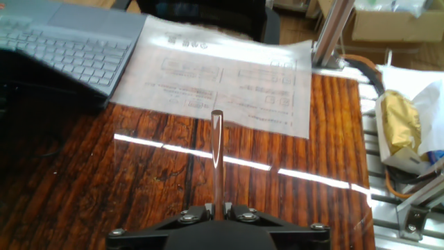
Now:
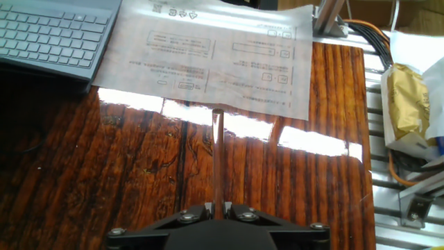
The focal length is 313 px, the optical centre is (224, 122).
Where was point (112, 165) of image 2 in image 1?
[124, 172]
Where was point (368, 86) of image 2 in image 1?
[363, 111]
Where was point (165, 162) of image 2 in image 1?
[174, 171]
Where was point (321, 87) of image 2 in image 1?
[320, 110]
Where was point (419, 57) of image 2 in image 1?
[409, 87]
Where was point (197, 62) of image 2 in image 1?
[206, 85]
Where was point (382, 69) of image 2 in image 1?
[376, 97]
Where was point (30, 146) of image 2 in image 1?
[48, 153]
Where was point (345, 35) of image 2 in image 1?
[341, 68]
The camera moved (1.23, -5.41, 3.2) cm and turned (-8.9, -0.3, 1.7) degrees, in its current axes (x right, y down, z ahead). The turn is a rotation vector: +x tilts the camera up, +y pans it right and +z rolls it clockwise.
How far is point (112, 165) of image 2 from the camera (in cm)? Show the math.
In image 1: (124, 172)
Lens distortion: small
With the camera's turn undone = (124, 172) rotated by (8.9, 0.3, -1.7) degrees = (128, 126)
Disparity in y = 126 - 165 = -39 px
Pixels from centre = 126 - 122 = 4 px
Depth = (focal length · move down - pixels from centre · move ahead) / disparity = (313 · (-5.41) - 4 · 3.2) / (-39) = (-1693.33 - 12.8) / (-39) = -1706.13 / (-39) = 43.7 cm
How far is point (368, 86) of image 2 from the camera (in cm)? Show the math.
In image 1: (363, 111)
Lens distortion: small
With the camera's turn undone = (363, 111) rotated by (8.9, 0.3, -1.7) degrees = (366, 57)
Disparity in y = 57 - 86 = -29 px
Pixels from centre = 57 - 122 = -65 px
Depth = (focal length · move down - pixels from centre · move ahead) / disparity = (313 · (-5.41) - (-65) · 3.2) / (-29) = (-1693.33 - (-208)) / (-29) = -1485.33 / (-29) = 51.2 cm
